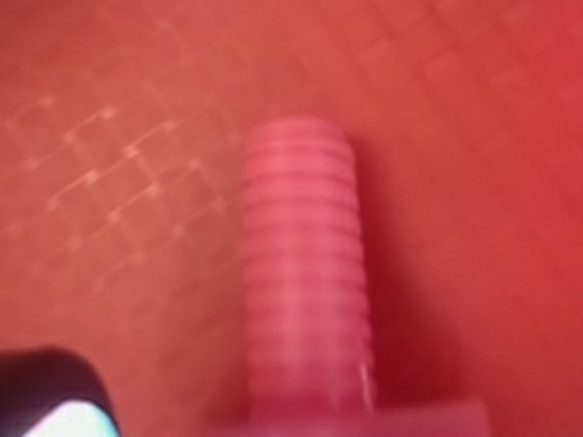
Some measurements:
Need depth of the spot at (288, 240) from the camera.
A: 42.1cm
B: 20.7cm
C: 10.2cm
C
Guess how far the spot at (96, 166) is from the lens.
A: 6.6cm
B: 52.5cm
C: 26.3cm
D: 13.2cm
D
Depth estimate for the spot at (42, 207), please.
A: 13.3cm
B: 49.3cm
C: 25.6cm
A
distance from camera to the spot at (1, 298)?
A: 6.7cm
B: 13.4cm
B
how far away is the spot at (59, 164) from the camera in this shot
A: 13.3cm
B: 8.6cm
A
